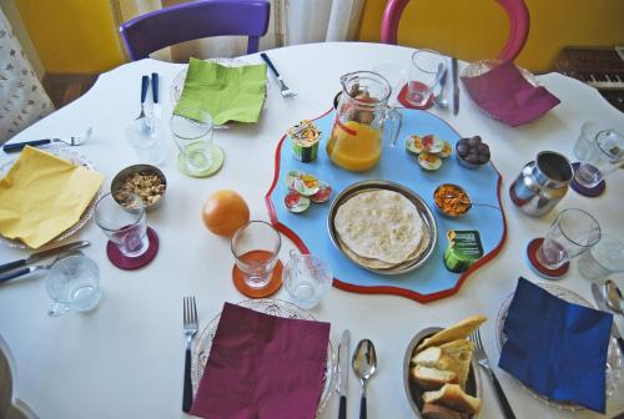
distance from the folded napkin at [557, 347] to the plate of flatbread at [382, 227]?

34.3 cm

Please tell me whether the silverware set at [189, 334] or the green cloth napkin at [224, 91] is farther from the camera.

the green cloth napkin

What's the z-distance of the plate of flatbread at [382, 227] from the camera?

102.7 cm

